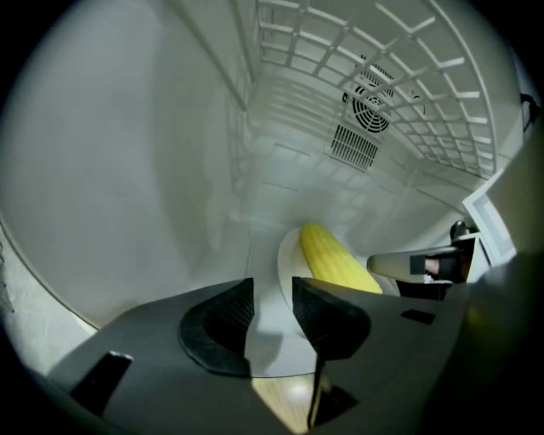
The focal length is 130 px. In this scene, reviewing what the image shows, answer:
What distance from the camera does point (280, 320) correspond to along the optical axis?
0.332 feet

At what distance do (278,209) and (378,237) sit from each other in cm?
24.8

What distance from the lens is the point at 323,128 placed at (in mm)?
164

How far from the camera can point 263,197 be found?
212 mm

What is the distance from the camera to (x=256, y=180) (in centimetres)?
19.8

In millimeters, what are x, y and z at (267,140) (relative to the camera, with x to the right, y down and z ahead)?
(-10, -113, 171)

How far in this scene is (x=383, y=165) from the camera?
0.618 ft

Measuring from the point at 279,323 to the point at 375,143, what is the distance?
294 mm

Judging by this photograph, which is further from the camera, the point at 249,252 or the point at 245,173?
the point at 245,173

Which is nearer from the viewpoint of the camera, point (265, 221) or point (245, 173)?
point (245, 173)

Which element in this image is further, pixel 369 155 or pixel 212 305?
pixel 369 155

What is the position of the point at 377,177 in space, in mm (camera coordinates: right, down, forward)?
(198, -76, 200)

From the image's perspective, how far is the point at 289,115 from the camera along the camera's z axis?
15.5cm

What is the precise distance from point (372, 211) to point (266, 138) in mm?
248

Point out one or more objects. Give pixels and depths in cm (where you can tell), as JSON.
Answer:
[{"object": "white plate", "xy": [286, 256]}, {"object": "wire shelf", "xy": [408, 69]}, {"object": "white fridge", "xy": [128, 171]}, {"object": "round fan grille", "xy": [371, 117], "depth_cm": 14.1}]

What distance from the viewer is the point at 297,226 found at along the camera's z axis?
9.38 inches

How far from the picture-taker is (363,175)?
199mm

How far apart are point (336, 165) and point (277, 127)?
0.11 metres
